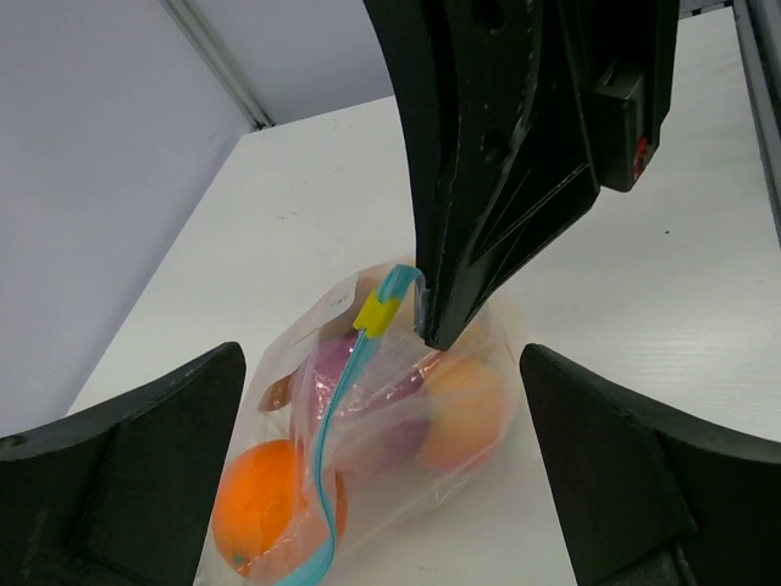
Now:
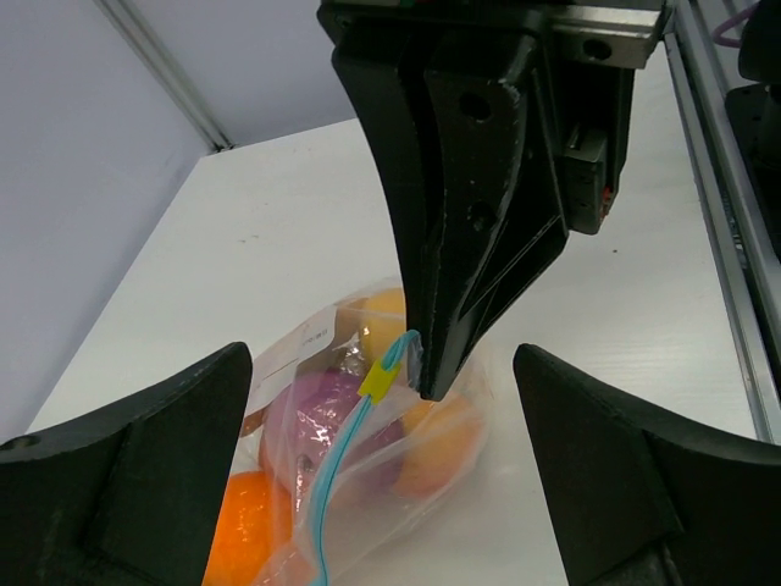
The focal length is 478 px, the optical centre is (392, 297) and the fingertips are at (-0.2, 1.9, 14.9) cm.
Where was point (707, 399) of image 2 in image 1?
[764, 391]
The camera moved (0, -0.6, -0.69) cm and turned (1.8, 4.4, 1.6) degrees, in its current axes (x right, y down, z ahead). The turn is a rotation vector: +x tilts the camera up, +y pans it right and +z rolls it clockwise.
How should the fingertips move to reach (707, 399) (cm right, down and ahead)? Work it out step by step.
Match in image 1: (764, 391)
Lens distortion: small
Corrected for the turn = (764, 391) rotated by (-1.8, -4.4, -1.6) degrees = (713, 392)
Shift in y = 392 − 399 = -7 px, too small to triangulate
Depth ≈ 30.3 cm
Right of the camera ≈ 20.3 cm
Down from the camera ≈ 6.6 cm
Offset = (right, down, depth) − fingertips = (20.3, 6.6, 30.3) − (-0.2, 1.9, 14.9) = (20.5, 4.7, 15.4) cm
Would the fingertips close on that exact spot? no
